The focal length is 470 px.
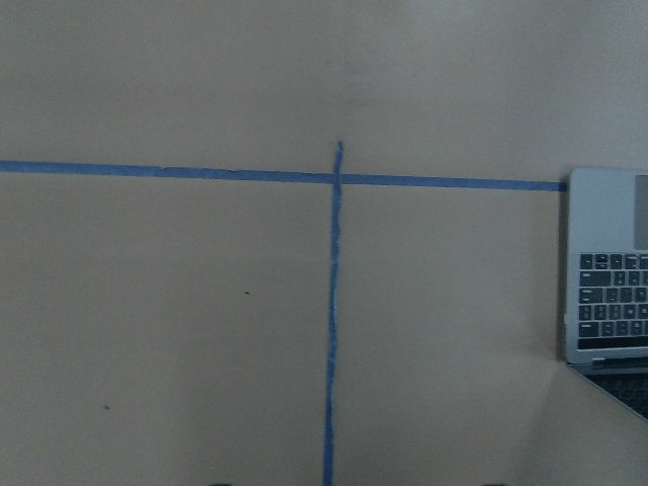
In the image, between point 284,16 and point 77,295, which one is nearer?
point 77,295

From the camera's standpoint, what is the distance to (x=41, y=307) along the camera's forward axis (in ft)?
1.374

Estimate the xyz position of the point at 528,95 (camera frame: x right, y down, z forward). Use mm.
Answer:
(223, -164, 515)

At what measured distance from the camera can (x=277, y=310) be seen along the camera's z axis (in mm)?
459

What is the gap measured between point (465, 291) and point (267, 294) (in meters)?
0.207

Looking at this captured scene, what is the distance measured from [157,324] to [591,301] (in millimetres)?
455

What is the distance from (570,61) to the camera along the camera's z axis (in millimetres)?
525

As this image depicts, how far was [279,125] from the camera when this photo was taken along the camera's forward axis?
1.516 feet

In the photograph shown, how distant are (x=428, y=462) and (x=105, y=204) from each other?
0.408 meters

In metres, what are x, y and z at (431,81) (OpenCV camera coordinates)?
(0.112, -0.172, 0.493)

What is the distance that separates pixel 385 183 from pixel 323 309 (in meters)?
0.142

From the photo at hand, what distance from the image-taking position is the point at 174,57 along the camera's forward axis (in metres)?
0.444

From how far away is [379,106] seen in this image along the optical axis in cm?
48.2

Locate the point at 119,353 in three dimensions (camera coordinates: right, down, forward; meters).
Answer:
(-0.187, 0.099, 0.431)

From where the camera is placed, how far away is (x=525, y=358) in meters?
0.509

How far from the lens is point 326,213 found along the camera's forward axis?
18.49 inches

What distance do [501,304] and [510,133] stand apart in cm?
18.5

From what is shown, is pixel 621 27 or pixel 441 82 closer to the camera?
pixel 441 82

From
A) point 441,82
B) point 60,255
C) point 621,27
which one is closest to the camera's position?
point 60,255

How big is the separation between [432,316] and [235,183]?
9.51 inches

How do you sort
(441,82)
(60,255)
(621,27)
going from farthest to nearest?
(621,27) → (441,82) → (60,255)

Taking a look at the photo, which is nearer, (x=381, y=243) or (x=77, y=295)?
(x=77, y=295)

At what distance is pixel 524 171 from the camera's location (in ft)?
1.680
